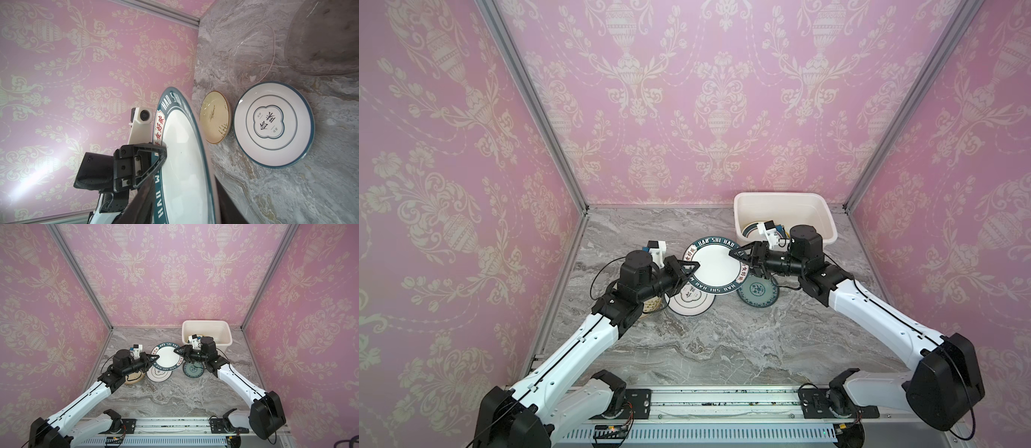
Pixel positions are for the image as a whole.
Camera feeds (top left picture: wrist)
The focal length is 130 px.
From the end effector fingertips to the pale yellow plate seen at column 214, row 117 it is 41.5 cm.
